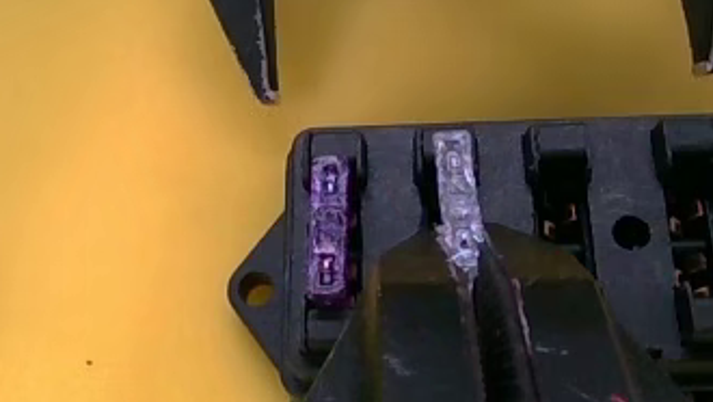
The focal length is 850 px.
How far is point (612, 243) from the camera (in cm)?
11.2
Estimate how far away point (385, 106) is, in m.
0.150
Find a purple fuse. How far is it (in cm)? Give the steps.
Location: (331, 173)
Edges: (329, 156), (329, 305)
Apparent span = 305 − 156 = 149 px
Real span ≈ 2.1 cm
Depth = focal length × real span ÷ apparent span = 850 × 2.1 ÷ 149 = 12.0 cm
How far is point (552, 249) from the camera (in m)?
0.095
